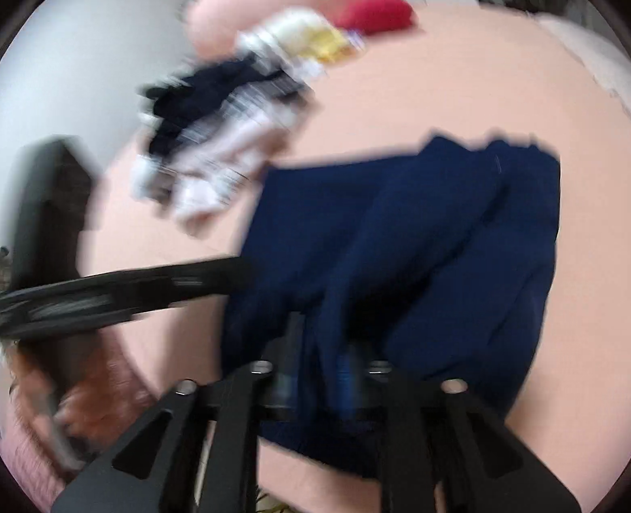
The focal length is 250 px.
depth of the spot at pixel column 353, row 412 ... 6 cm
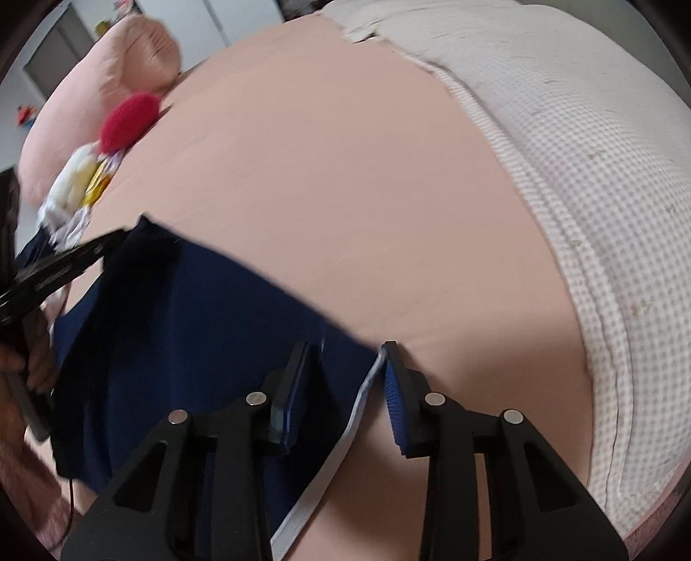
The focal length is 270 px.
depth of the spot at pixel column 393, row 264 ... 14 cm
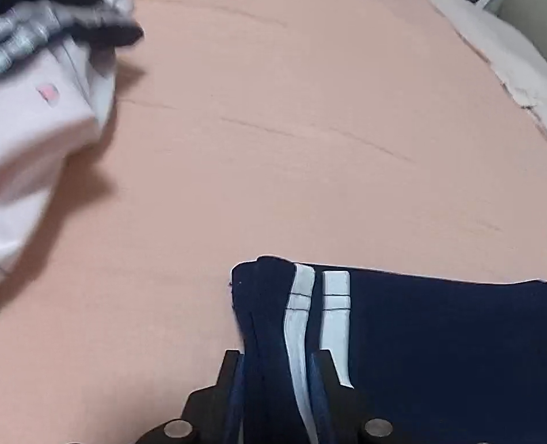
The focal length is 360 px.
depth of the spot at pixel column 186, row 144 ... 21 cm
